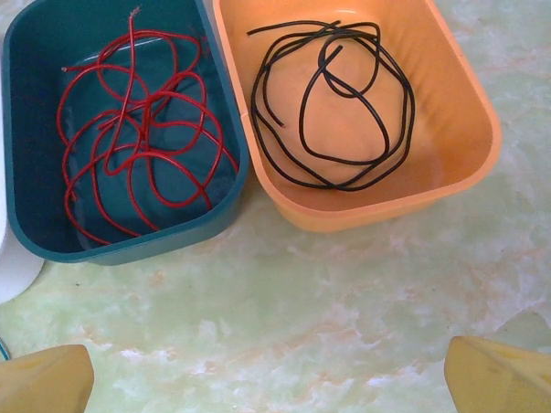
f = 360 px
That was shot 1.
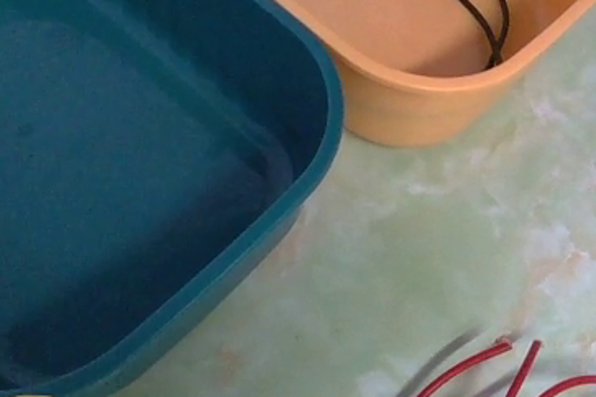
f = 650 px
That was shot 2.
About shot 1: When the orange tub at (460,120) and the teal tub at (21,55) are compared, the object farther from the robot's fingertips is the teal tub.
